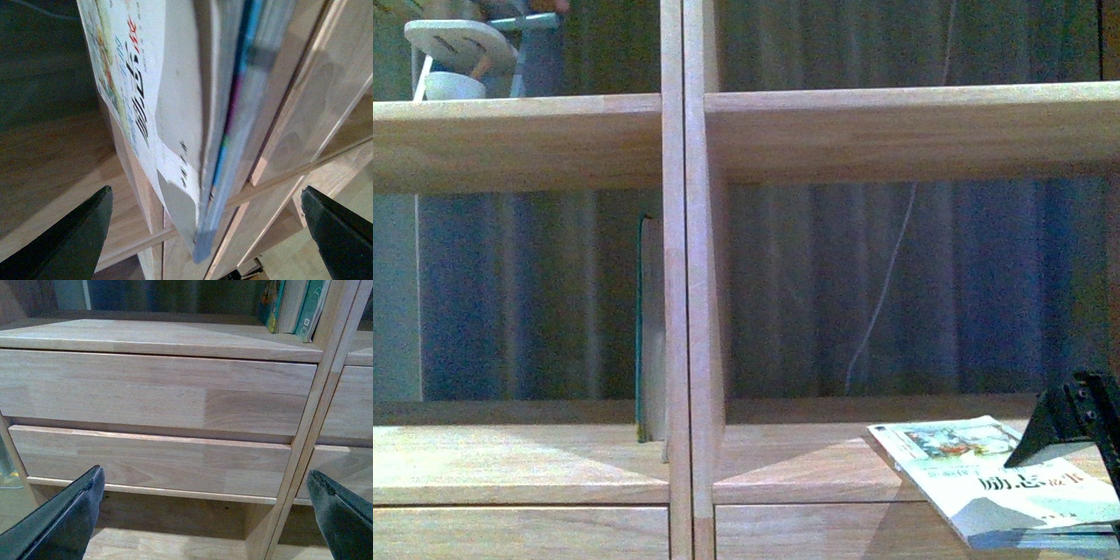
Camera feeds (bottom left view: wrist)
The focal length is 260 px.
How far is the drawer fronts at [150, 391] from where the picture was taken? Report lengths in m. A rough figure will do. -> Around 0.43 meters
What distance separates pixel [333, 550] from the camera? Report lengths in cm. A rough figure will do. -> Around 9 centimeters
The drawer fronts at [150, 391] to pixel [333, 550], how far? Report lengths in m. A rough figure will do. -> Around 0.37 meters
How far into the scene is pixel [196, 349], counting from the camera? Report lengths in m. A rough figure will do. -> Around 0.39 meters
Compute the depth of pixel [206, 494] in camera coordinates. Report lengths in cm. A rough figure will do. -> Around 55 centimeters
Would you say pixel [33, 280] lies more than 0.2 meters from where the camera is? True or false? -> True
